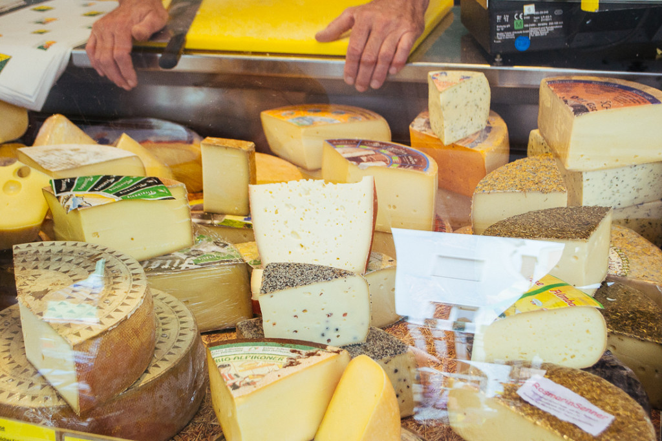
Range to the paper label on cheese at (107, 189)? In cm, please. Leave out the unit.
106.2

